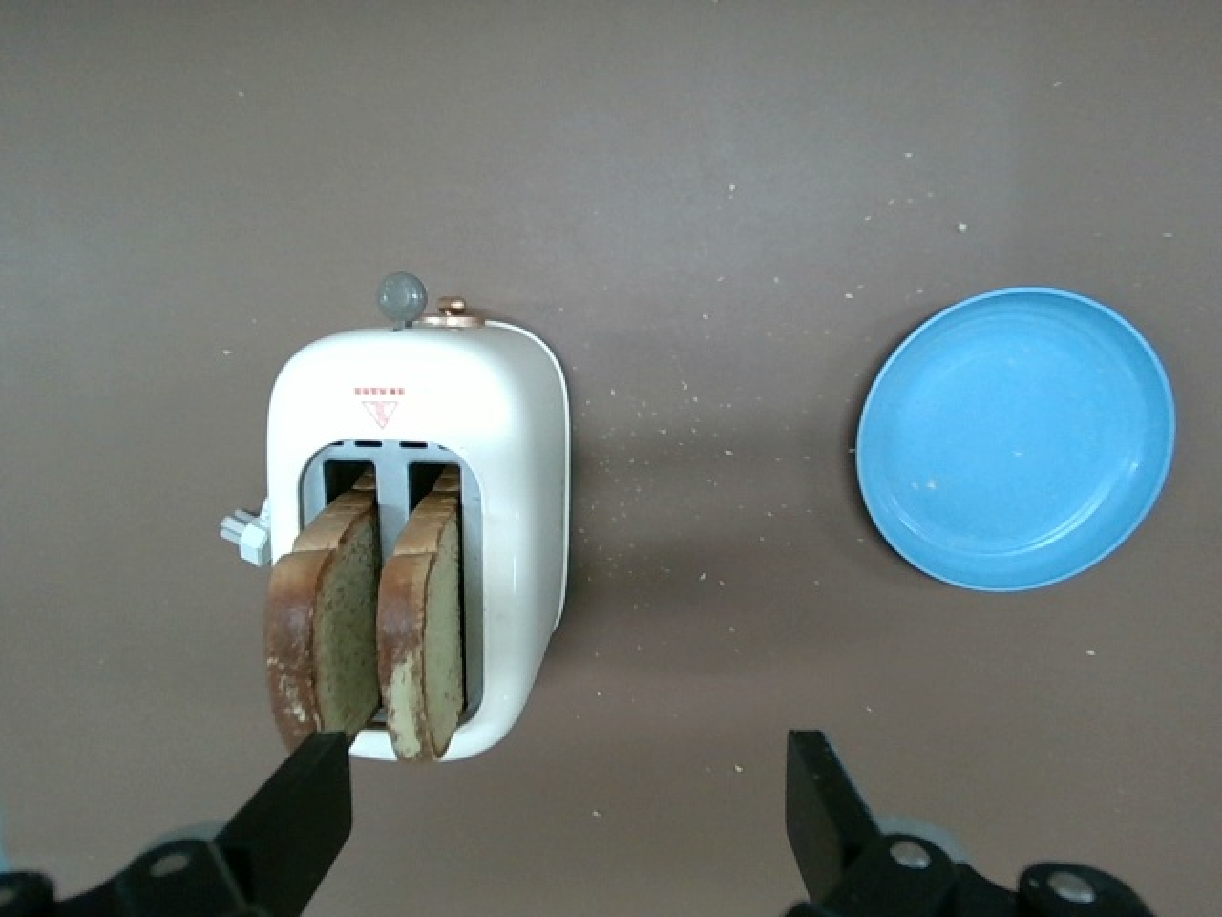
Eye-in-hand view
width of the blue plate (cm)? 19.7
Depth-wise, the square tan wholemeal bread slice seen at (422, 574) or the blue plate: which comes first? square tan wholemeal bread slice
